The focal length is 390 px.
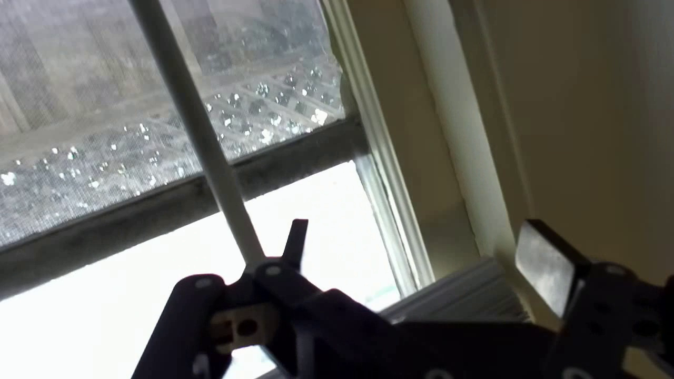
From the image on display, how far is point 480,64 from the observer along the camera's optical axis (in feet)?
0.712

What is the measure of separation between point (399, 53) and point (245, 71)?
0.422ft

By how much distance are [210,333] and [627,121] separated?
258mm

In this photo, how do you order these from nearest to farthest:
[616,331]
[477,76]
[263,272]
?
[616,331]
[263,272]
[477,76]

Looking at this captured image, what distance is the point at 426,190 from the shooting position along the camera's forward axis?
265 millimetres

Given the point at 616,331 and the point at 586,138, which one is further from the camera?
the point at 586,138

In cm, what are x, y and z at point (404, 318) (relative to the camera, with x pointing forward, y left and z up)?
(22.0, -3.7, -7.3)

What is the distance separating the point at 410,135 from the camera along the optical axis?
25.7cm

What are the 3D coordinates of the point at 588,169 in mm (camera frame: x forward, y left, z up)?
(236, -152, 13)

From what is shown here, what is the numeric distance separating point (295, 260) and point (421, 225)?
158 mm

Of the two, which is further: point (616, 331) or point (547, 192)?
point (547, 192)

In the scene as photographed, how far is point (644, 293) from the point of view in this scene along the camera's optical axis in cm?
11.1

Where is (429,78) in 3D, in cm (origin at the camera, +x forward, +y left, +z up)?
(25.3, -5.9, 7.3)

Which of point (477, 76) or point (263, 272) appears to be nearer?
point (263, 272)

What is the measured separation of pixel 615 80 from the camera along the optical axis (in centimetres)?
22.8

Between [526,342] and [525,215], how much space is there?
162 millimetres

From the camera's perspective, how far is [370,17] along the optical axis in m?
0.244

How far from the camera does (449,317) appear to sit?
222mm

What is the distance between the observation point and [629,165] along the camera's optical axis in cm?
24.0

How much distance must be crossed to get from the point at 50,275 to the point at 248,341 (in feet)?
0.604

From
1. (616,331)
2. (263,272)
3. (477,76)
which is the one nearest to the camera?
(616,331)

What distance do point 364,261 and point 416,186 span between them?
10.6 centimetres

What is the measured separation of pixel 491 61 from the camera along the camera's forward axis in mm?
217
